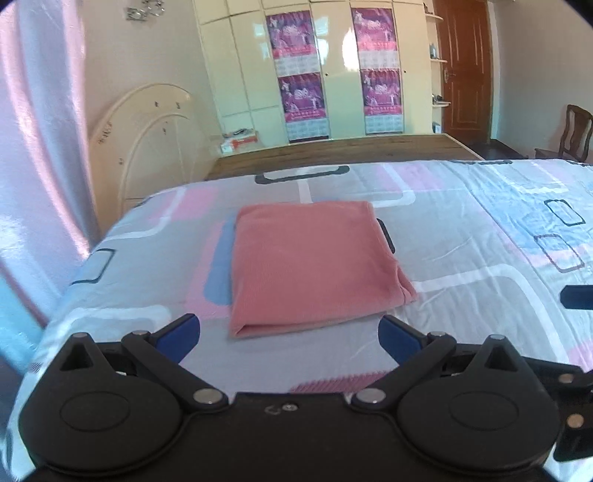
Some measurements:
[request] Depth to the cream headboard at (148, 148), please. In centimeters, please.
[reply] ~114.7 cm
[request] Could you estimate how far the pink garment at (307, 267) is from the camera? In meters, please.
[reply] ~0.406 m
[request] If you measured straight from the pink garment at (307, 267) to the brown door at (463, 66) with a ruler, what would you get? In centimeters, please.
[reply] ~361.7 cm
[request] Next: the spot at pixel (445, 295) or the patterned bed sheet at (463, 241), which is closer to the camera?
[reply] the spot at pixel (445, 295)
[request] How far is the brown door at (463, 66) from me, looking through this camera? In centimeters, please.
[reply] ~229.2 cm
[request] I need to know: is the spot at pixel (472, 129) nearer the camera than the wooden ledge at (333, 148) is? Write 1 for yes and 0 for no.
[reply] 0
